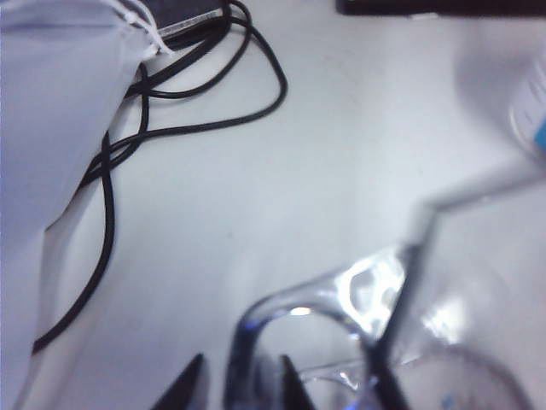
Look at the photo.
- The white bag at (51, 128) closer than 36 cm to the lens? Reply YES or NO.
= YES
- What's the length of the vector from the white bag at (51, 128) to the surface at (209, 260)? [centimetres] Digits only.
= 10.6
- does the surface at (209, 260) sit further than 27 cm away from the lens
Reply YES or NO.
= NO
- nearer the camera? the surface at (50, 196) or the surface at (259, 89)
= surface at (50, 196)
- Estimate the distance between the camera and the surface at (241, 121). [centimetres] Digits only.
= 23.9
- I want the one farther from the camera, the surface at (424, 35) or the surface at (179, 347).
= surface at (424, 35)
